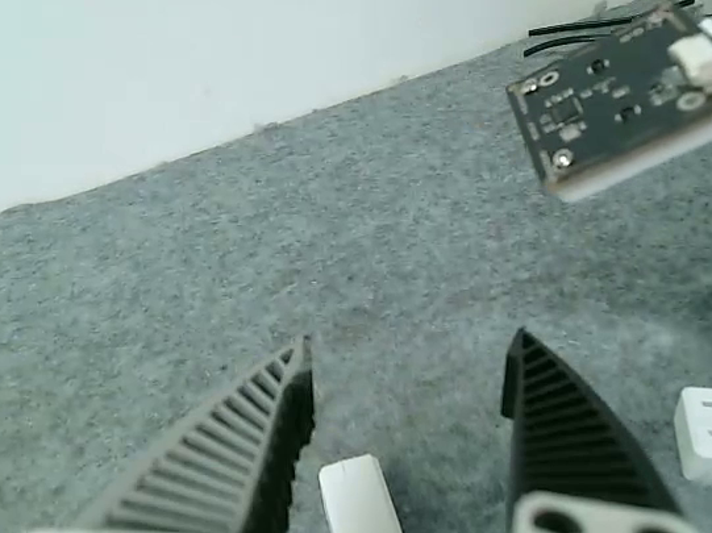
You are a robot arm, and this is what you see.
Operator: how far is it pixel (169, 303) to pixel (579, 352)
Give it in centimetres.
Robot: About 20.9 centimetres.
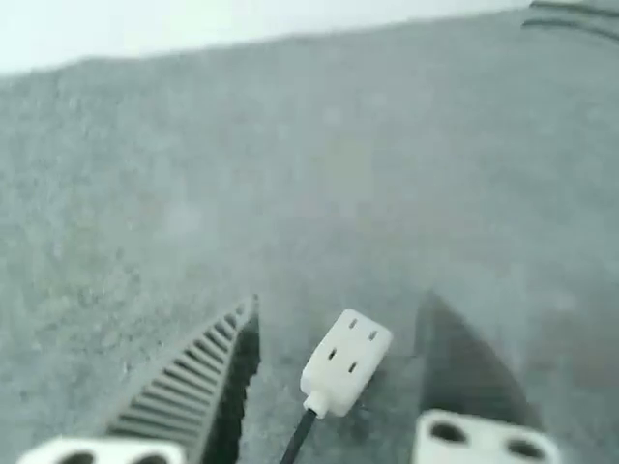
Operator: how far is it pixel (84, 225) to pixel (413, 305)
Give it in centimetres.
Robot: About 21.8 centimetres.
